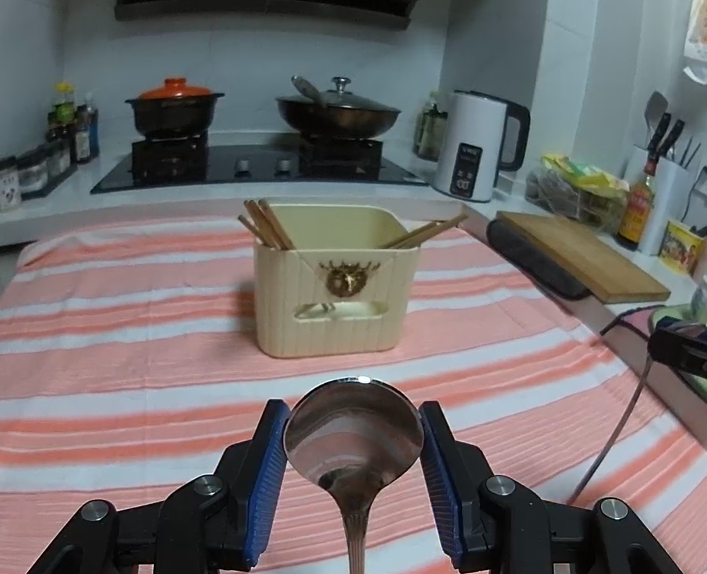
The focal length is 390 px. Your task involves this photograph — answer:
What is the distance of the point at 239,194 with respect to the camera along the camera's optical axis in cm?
68.3

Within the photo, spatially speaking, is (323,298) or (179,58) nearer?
(323,298)

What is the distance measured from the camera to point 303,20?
101.3 centimetres

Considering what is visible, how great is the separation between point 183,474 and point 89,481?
0.084 meters

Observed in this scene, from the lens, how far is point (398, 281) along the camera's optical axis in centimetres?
39.1

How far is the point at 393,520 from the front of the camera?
252 mm

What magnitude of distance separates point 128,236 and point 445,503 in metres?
0.653

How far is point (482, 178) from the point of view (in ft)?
2.650

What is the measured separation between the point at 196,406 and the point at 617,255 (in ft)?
2.433

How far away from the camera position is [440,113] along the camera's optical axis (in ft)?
3.845

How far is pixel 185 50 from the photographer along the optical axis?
94.7cm

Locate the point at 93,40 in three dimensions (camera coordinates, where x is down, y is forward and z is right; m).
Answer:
(-0.775, 0.811, -0.784)

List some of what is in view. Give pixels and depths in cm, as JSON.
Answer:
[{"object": "wok", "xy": [338, 113], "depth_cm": 82.5}, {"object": "orange-lidded pot", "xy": [175, 106], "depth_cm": 75.0}, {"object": "steel spoon", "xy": [352, 431], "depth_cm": 10.3}, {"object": "cream holder", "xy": [335, 298], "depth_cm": 37.8}]

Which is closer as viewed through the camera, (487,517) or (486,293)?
(487,517)

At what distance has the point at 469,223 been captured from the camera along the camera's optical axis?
0.800 metres

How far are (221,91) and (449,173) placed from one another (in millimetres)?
752

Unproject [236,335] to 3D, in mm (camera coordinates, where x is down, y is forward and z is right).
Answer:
(54, 422, -132)

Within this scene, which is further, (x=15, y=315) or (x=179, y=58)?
(x=179, y=58)
